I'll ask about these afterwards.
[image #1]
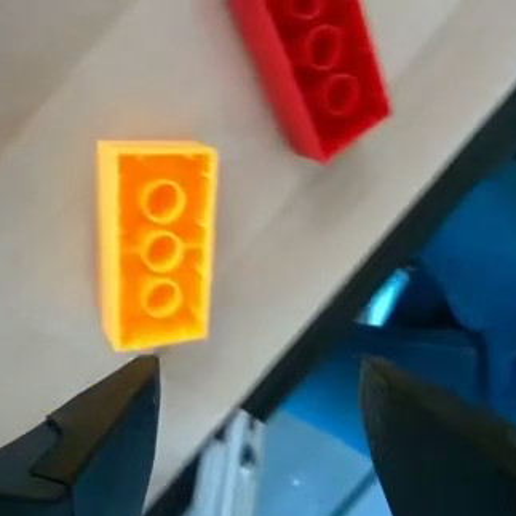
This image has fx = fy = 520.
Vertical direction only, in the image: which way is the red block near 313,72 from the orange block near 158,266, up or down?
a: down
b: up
b
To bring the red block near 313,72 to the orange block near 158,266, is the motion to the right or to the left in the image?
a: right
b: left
b
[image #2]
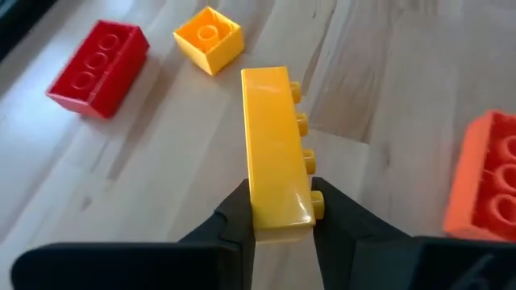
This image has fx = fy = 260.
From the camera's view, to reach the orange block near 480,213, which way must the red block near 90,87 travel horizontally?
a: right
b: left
a
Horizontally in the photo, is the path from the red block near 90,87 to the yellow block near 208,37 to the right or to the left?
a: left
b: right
b
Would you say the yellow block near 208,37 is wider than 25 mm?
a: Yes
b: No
a
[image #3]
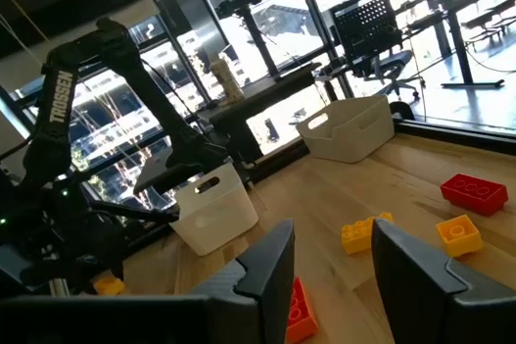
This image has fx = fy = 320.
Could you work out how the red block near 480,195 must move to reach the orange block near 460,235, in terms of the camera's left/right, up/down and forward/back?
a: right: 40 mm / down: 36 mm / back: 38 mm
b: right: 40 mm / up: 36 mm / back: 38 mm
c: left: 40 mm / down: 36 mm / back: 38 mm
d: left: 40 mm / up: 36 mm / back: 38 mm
c
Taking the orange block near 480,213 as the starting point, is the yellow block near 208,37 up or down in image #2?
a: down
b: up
b
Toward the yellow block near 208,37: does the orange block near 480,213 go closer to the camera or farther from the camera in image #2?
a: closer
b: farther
b
